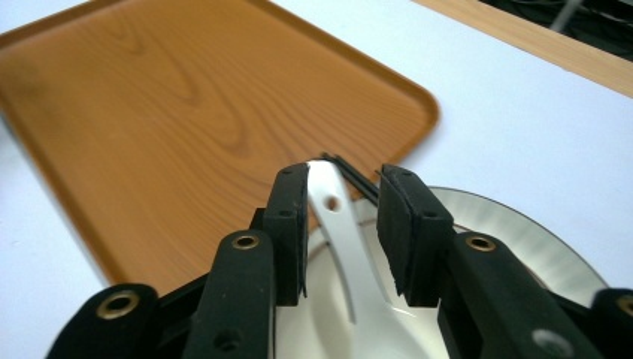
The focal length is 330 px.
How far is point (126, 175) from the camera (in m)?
0.239
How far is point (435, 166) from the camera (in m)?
0.246
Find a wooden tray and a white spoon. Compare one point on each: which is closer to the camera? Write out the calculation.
Wooden tray: pixel (170, 96), depth ~ 28.3 cm
White spoon: pixel (382, 340), depth ~ 14.1 cm
Compare the depths: 14.1 < 28.3
Closer to the camera: white spoon
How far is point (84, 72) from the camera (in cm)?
30.2
